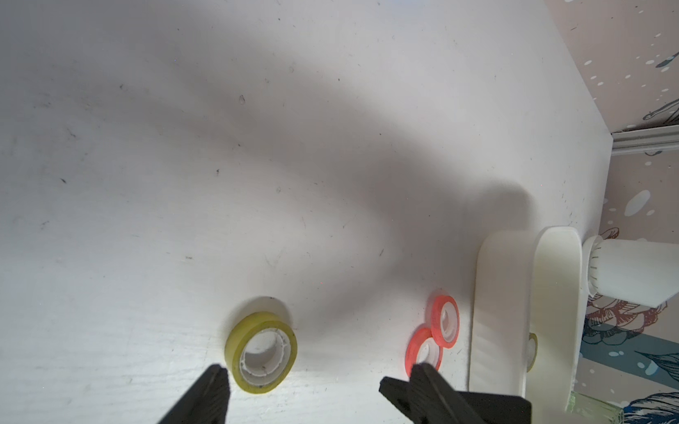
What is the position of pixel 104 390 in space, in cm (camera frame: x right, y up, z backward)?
(-12.7, -9.0, -13.8)

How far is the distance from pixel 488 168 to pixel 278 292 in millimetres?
309

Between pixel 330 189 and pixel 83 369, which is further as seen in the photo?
pixel 330 189

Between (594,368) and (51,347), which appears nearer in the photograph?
(51,347)

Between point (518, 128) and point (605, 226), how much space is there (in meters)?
0.54

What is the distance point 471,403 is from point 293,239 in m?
0.15

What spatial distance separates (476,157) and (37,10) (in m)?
0.38

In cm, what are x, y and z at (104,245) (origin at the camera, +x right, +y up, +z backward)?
(-12.4, -1.7, -13.7)

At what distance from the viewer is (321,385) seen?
0.22 m

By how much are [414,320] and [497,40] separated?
34.2 centimetres

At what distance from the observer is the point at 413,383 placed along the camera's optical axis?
0.09 meters

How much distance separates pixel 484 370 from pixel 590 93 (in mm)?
624

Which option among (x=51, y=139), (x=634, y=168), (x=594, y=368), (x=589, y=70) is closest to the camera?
(x=51, y=139)

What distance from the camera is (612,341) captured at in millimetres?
664

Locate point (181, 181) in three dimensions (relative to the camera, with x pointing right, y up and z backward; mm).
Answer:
(-94, 17, -158)

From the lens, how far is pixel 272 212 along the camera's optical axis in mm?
194

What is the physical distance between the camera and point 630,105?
0.67 meters

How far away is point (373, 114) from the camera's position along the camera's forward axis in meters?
0.25

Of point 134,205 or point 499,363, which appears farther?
point 499,363

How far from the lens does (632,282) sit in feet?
1.77

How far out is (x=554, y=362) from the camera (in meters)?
0.40

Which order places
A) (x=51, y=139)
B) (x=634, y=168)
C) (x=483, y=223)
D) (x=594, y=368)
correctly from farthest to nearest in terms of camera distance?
(x=634, y=168) > (x=594, y=368) > (x=483, y=223) > (x=51, y=139)

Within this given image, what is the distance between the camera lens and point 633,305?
0.66m
